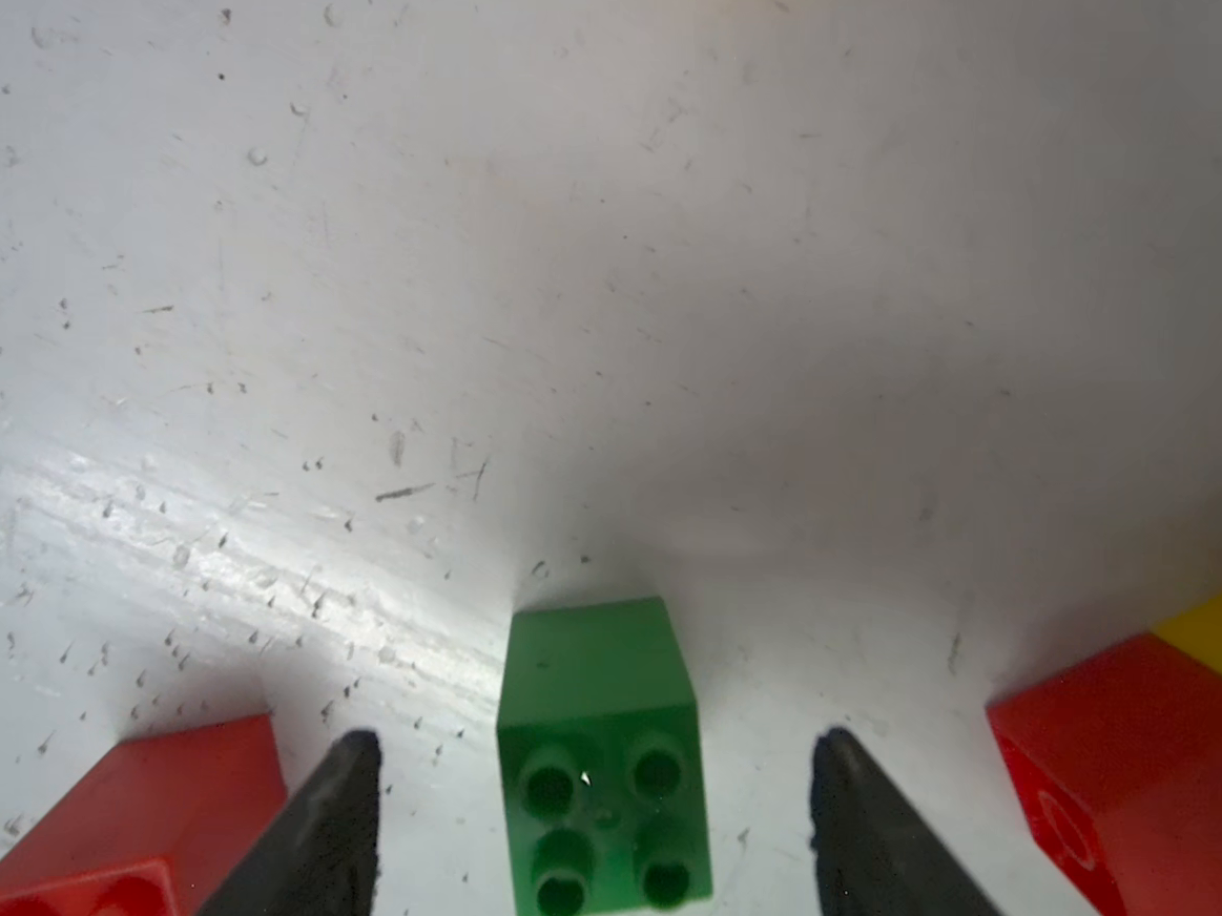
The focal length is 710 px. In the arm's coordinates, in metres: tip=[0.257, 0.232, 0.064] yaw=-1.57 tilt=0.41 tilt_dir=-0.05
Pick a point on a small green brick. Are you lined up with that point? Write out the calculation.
Small green brick: pixel (597, 692)
Going straight down, the gripper lands at: (600, 704)
Error right in the picture ≈ -0.001 m
Error up in the picture ≈ 0.000 m
Picture right, in the arm's axes = (cos(yaw), sin(yaw)) = (cos(-1.57), sin(-1.57)) = (0.001, -1.000)
Picture up, in the arm's axes = (-sin(yaw), cos(yaw)) = (1.000, 0.001)
Move = error right × picture right + error up × picture up = -0.001 × (0.001, -1.000) + 0.000 × (1.000, 0.001) = (0.000, 0.001) m
Target = tip + move = (0.257, 0.232) + (0.000, 0.001) = (0.257, 0.233) m
Distance to move = √(0.000² + 0.001²) = 0.001 m
Lined up (within 0.02 m)? 0.001 < 0.02, so yes
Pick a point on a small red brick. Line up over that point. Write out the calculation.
Small red brick: pixel (139, 832)
Going straight down, the gripper lands at: (600, 704)
Error right in the picture ≈ -0.075 m
Error up in the picture ≈ -0.022 m
Picture right, in the arm's axes = (cos(yaw), sin(yaw)) = (cos(-1.57), sin(-1.57)) = (0.001, -1.000)
Picture up, in the arm's axes = (-sin(yaw), cos(yaw)) = (1.000, 0.001)
Move = error right × picture right + error up × picture up = -0.075 × (0.001, -1.000) + (-0.022) × (1.000, 0.001) = (-0.022, 0.075) m
Target = tip + move = (0.257, 0.232) + (-0.022, 0.075) = (0.235, 0.307) m
Distance to move = √((-0.022)² + 0.075²) = 0.078 m
Lined up before moving (within 0.02 m)? 0.078 ≥ 0.02, so no
